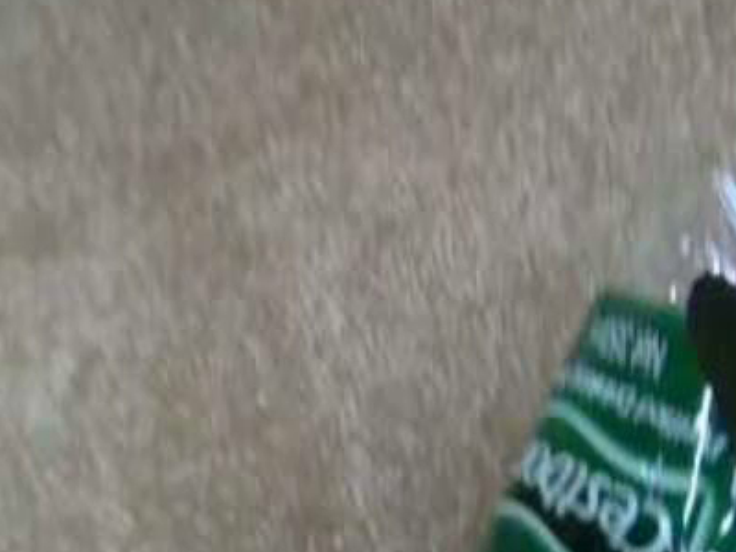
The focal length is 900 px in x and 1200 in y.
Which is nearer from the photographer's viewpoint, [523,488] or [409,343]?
[523,488]

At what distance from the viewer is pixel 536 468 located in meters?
0.173

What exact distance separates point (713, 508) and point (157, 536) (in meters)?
0.140

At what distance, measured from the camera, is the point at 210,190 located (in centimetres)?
27.4

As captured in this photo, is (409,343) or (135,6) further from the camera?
(135,6)

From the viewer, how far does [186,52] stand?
0.301m

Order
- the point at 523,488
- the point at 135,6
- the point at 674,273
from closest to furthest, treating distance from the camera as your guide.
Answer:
the point at 523,488 → the point at 674,273 → the point at 135,6

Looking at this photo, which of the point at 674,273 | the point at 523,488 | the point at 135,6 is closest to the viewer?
the point at 523,488

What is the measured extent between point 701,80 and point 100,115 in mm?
187

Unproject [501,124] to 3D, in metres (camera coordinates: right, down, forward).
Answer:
(0.036, -0.031, 0.254)

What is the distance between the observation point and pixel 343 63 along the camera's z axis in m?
0.279

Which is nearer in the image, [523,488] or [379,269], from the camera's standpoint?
[523,488]

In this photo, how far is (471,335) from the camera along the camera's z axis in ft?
0.761

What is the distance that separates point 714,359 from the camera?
0.120 m

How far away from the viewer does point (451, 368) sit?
0.754 feet

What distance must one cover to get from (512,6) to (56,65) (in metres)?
0.164

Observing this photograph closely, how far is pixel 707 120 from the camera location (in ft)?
0.779

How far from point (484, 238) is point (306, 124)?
65mm

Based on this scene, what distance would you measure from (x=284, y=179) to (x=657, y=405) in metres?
0.135

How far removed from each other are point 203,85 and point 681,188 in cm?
14.8

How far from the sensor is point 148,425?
0.248 m

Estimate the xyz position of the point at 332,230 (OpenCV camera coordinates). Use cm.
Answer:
(-1.1, -1.0, 25.6)

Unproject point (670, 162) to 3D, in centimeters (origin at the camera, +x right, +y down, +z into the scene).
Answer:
(7.5, -2.1, 23.5)
